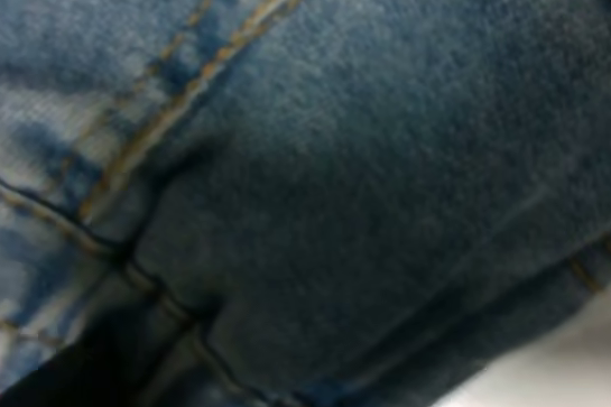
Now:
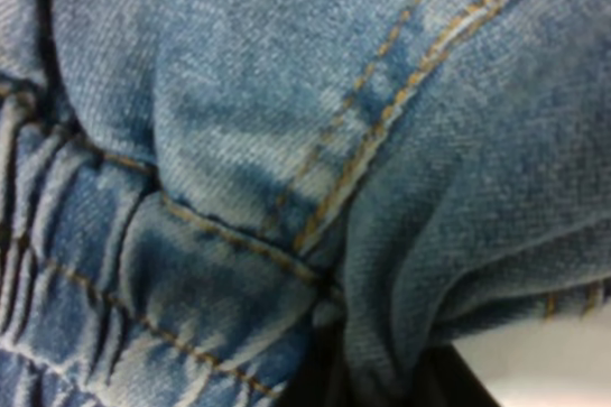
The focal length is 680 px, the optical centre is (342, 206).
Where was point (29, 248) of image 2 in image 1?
out of view
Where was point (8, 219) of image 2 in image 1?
out of view
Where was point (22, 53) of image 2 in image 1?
out of view
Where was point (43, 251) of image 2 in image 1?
out of view
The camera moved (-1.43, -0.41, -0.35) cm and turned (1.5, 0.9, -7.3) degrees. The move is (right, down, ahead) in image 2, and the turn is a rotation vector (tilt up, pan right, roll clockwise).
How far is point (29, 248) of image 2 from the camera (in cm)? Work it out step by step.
In image 1: out of view, so can't triangulate
Depth by eye ~ 12.3 cm
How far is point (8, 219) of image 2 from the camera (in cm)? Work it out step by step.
In image 1: out of view, so can't triangulate
Depth by eye ~ 12.3 cm
